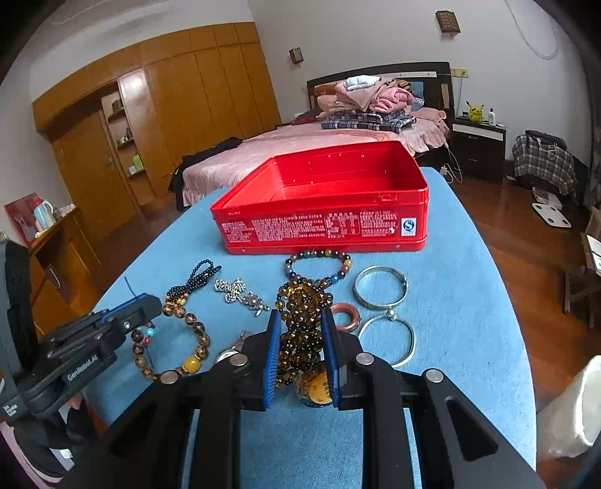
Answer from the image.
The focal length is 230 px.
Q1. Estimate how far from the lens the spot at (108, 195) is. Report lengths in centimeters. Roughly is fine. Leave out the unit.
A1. 238

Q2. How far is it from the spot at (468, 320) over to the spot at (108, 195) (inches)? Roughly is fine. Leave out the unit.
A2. 149

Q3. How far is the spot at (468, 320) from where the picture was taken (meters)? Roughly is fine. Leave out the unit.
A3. 0.14

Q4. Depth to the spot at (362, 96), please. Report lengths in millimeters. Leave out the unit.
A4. 1071

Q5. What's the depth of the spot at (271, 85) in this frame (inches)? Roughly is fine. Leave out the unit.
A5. 118

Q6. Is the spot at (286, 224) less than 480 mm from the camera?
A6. Yes

